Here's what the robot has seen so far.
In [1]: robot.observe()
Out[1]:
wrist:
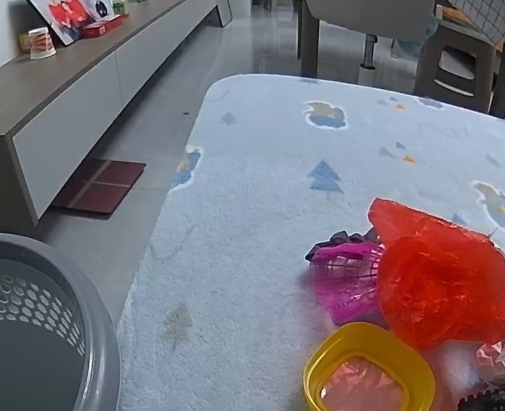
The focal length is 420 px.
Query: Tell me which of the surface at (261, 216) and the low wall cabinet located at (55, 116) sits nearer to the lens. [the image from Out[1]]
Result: the surface at (261, 216)
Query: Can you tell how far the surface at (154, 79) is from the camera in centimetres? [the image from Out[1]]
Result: 188.2 cm
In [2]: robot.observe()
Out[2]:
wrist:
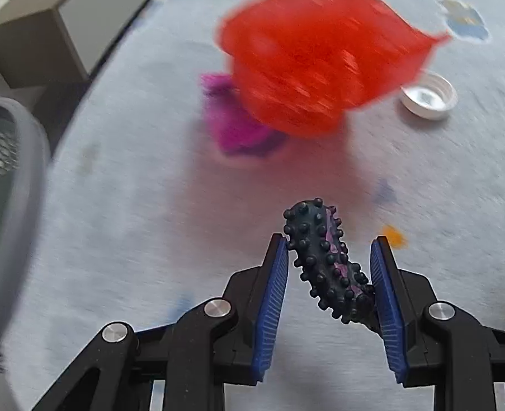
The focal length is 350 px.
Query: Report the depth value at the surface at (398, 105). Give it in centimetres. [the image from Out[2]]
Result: 20.8 cm
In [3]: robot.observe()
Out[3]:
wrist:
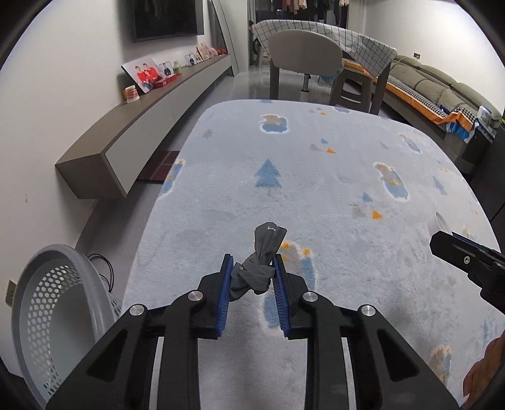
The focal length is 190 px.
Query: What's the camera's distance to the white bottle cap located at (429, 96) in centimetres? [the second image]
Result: 20.5 cm
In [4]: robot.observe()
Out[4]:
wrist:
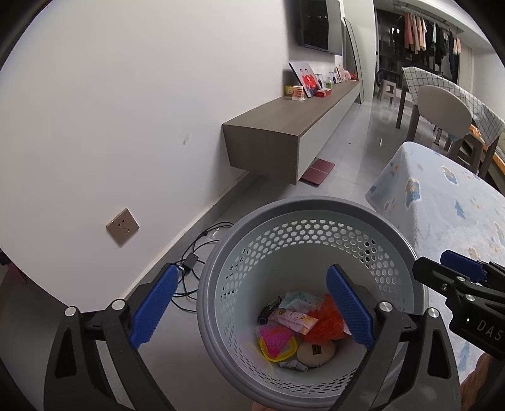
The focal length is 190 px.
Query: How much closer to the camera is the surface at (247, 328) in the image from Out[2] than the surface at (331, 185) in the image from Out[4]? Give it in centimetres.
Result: 88.6 cm
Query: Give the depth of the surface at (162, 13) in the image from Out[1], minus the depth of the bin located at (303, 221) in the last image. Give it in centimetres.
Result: 119.5 cm
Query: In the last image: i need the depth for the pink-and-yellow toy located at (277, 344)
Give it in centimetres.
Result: 31.8 cm
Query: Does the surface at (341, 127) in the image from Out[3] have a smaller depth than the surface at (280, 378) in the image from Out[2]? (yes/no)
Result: no
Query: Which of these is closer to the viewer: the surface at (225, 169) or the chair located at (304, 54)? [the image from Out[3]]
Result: the surface at (225, 169)
